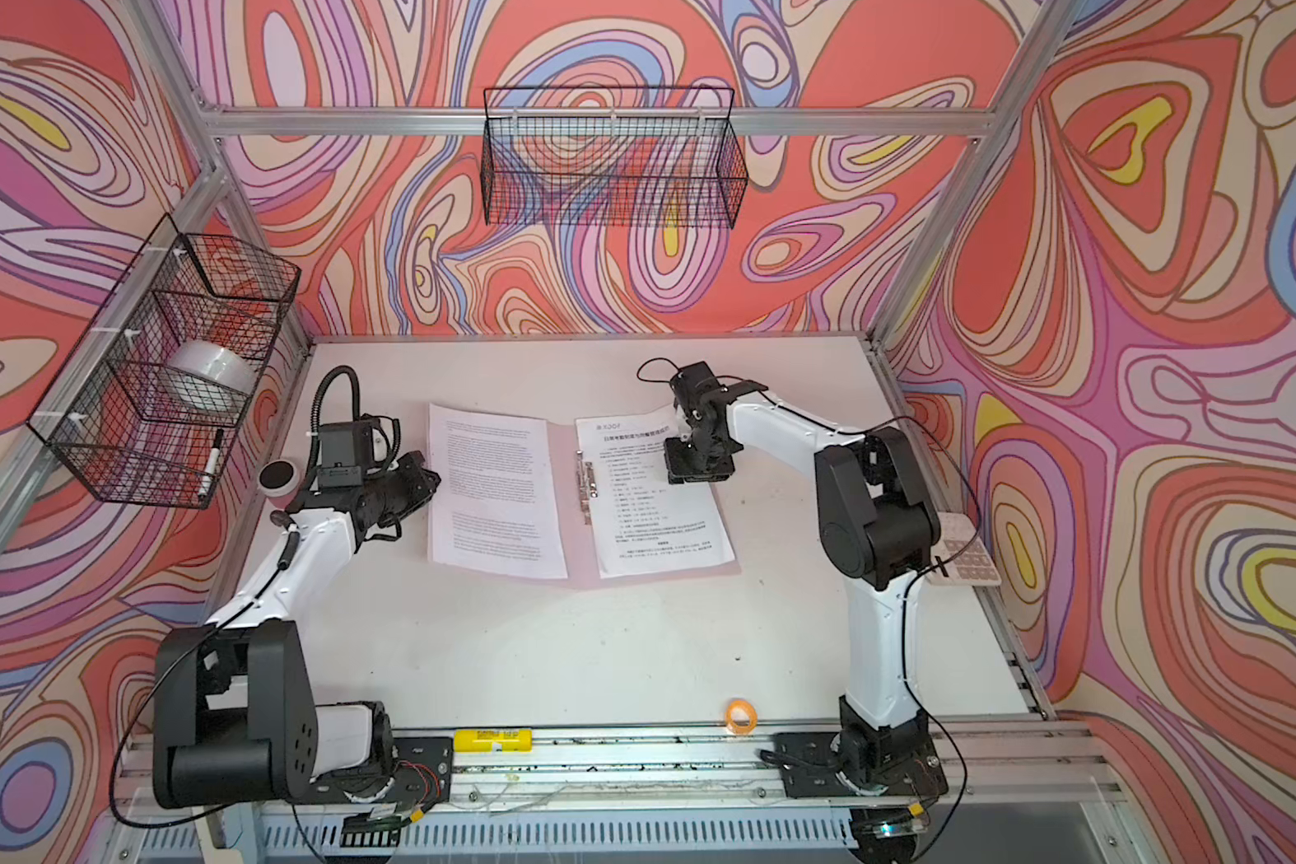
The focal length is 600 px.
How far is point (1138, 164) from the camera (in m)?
0.701
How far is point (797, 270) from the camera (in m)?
1.182
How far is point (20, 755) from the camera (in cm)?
60.4
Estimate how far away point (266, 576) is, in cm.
50.6
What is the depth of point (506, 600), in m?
0.899
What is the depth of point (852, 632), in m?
0.643
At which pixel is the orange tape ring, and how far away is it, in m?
(736, 706), 0.792 m
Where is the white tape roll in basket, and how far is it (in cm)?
(214, 376), 73.9 cm
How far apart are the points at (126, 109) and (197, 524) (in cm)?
58.0
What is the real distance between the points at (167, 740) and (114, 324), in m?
0.520
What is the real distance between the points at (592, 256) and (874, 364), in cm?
61.9
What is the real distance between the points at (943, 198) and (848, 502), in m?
0.754
